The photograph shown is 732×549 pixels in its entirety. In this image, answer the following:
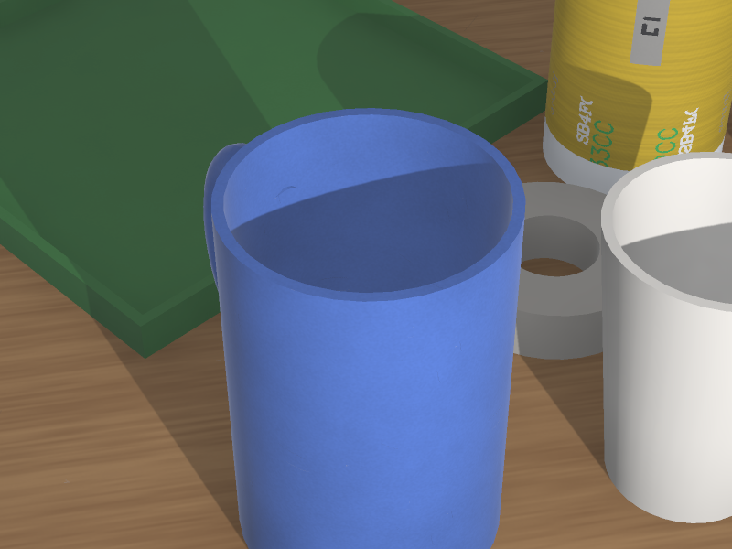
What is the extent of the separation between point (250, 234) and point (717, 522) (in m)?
0.161

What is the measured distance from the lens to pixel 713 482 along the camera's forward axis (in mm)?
415

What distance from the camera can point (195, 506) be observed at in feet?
1.428

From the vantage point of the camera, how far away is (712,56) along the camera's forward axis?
1.662ft

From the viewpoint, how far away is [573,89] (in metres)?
0.527

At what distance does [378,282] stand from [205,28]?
0.242 meters

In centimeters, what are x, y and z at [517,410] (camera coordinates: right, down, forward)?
(4.7, 4.2, 46.4)

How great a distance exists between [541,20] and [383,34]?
70 mm

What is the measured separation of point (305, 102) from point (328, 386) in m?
0.255

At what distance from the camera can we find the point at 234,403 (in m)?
0.387

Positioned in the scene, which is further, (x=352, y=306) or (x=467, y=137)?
(x=467, y=137)

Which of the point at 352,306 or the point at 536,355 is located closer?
the point at 352,306

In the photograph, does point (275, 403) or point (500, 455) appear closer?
point (275, 403)

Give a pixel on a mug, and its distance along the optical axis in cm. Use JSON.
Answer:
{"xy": [367, 371], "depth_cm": 34.6}

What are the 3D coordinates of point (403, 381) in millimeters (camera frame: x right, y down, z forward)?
(9, 25, 350)

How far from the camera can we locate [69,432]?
18.03 inches

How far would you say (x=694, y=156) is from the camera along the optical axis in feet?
1.351

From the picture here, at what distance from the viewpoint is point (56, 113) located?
0.584 m
